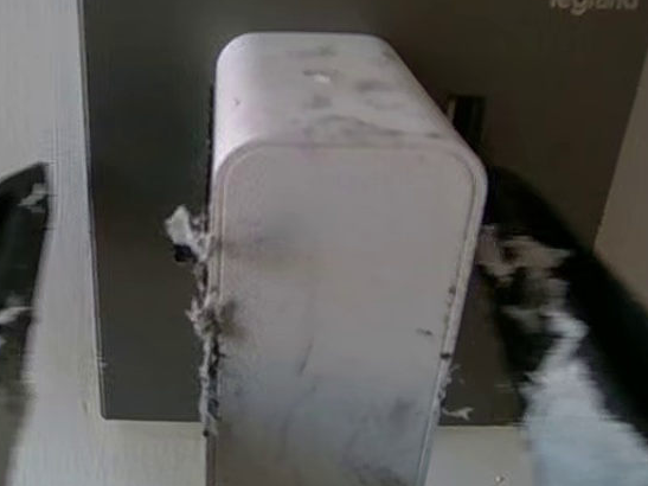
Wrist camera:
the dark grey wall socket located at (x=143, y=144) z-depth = 0.122 m
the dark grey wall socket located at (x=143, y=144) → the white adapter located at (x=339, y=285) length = 0.051 m
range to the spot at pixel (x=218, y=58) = 0.116 m
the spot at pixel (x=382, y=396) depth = 0.095 m
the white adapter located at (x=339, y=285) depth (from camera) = 0.087 m
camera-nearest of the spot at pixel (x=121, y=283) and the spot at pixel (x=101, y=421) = the spot at pixel (x=121, y=283)
